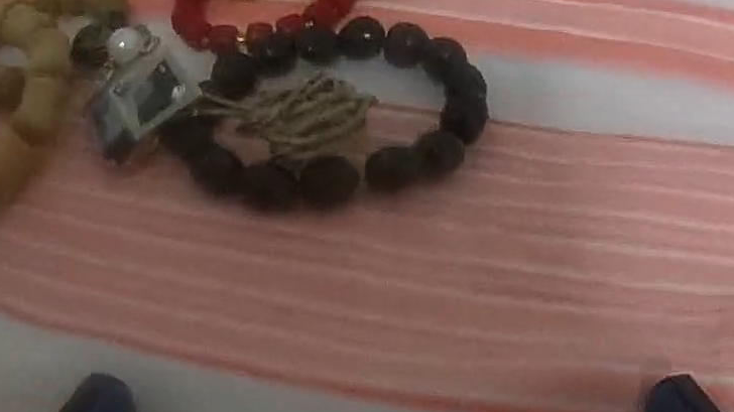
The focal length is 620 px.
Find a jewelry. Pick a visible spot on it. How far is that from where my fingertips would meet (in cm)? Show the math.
Where the fingertips would meet: pixel (391, 366), depth ≈ 12.9 cm
Jewelry: pixel (327, 178), depth ≈ 13.9 cm
Forward = object depth - fingertip depth = 13.9 - 12.9 = 1.0 cm
Right of the fingertips ≈ -1.4 cm
Down from the fingertips ≈ -4.0 cm
Distance = √(forward² + right² + down²) = √(1.0² + (-1.4)² + (-4.0)²) = 4.4 cm
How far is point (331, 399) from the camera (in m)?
0.11
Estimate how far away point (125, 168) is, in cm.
14.7
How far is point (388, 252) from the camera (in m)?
0.13
